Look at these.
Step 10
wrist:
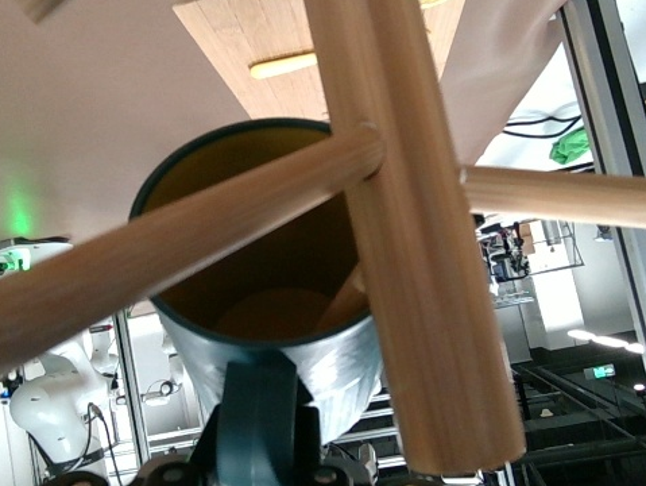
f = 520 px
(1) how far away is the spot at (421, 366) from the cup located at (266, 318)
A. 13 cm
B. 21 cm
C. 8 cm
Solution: A
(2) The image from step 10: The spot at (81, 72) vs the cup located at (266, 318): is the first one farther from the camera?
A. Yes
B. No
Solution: A
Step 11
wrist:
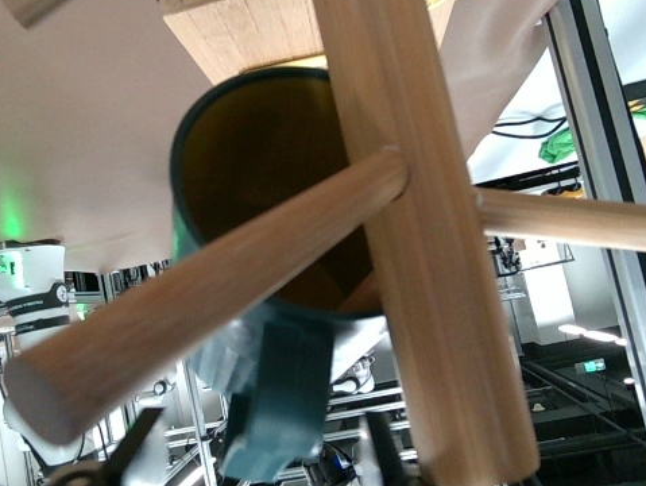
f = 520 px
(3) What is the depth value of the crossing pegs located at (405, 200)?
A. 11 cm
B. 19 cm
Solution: A
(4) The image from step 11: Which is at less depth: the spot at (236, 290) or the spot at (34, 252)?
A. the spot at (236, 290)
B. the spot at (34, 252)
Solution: A
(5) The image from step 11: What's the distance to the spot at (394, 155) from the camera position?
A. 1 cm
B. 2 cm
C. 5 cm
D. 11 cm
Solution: D
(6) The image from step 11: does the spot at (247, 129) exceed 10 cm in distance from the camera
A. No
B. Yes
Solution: B
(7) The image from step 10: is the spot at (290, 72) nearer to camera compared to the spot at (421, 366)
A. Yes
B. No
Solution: B
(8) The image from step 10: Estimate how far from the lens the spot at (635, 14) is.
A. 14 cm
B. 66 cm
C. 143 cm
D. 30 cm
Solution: B
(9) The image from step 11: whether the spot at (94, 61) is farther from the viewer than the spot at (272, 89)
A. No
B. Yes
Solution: B
